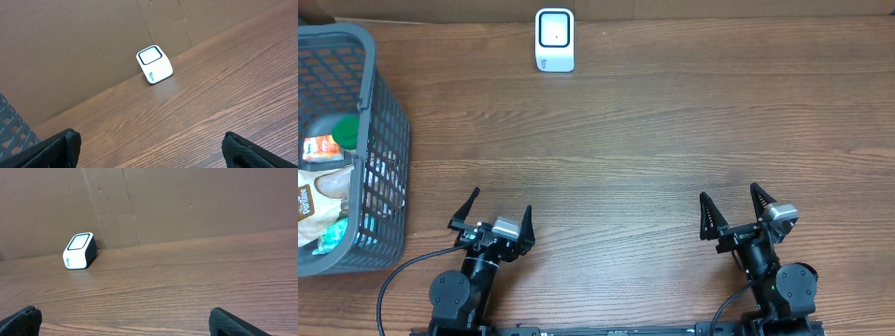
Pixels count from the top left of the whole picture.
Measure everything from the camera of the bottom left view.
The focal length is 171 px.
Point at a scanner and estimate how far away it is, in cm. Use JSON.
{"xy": [78, 250], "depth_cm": 57.1}
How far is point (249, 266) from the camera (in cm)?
39.1
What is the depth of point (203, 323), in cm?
29.0
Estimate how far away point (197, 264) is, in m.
0.450
